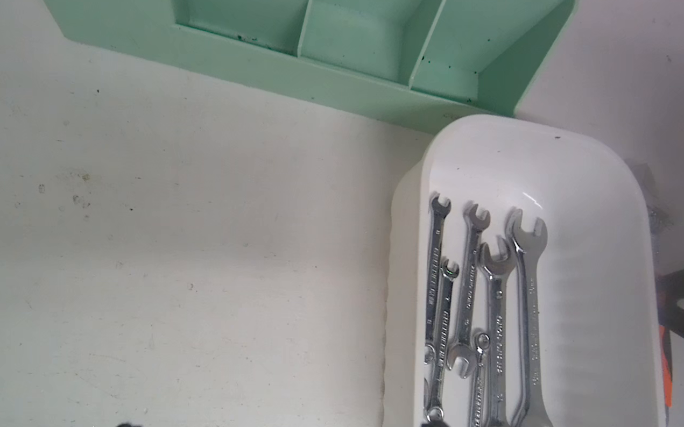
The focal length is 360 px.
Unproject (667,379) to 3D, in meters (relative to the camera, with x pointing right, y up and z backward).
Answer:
(0.262, -0.129, -0.335)

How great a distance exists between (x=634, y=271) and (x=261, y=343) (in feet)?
0.841

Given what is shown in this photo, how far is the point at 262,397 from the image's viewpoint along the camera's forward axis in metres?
0.230

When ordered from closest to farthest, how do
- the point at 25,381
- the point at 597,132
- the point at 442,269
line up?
the point at 25,381 < the point at 442,269 < the point at 597,132

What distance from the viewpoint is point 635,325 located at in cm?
27.0

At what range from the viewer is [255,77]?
26.0cm

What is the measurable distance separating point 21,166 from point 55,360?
120 millimetres

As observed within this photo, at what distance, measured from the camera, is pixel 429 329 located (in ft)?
0.905

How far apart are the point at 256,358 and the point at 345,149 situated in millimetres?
160

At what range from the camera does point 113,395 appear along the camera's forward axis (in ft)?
0.658

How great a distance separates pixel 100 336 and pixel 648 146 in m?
0.487

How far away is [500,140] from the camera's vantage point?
0.272 meters

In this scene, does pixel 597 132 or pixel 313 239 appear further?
pixel 597 132

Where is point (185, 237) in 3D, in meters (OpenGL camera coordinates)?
(-0.108, -0.015, -0.234)

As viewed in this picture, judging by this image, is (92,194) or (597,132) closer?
(92,194)

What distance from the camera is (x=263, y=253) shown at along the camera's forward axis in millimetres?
249

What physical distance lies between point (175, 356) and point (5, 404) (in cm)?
10.0

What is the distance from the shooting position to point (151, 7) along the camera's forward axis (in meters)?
0.205

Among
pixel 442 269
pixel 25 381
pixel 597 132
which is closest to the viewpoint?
pixel 25 381

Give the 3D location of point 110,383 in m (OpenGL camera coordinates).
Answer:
(-0.145, -0.100, -0.201)

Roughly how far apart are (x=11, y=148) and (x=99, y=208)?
2.63 inches

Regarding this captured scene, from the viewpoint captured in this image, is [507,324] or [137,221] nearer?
[137,221]

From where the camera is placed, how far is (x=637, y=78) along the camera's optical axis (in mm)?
403
